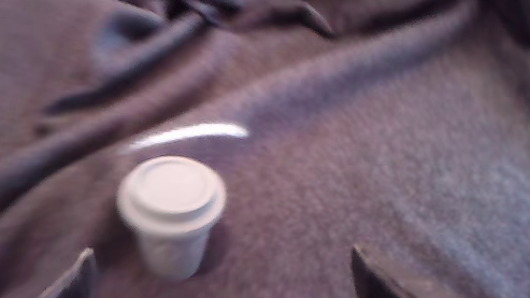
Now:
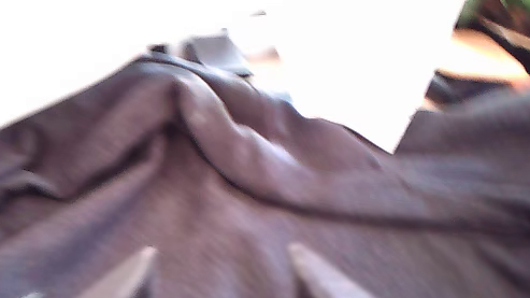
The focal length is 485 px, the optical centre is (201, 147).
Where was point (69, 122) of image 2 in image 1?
out of view
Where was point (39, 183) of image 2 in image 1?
[312, 11]
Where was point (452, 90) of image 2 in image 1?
out of view
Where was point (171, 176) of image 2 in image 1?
[479, 47]
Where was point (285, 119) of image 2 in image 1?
out of view
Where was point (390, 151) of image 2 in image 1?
out of view
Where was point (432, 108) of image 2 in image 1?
out of view
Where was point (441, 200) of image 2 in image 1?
out of view
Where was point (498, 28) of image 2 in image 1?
out of view
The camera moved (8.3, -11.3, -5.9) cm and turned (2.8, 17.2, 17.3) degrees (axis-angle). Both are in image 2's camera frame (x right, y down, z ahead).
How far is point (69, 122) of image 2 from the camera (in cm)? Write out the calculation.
In image 1: out of view, so can't triangulate
Estimated depth ≈ 43.2 cm
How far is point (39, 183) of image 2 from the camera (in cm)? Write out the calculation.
In image 1: (312, 11)
Lens distortion: small
Corrected for the turn = (312, 11) rotated by (-2.8, -17.2, -17.3) degrees = (125, 33)
Disparity in y = 33 - 183 = -150 px
Pixels from centre = 33 - 147 = -114 px
Depth = (focal length * move down - pixels from centre * move ahead) / disparity = (485 * (-11.3) - (-114) * (-5.9)) / (-150) = (-5480.5 - 672.6) / (-150) = -6153.1 / (-150) = 41.0 cm
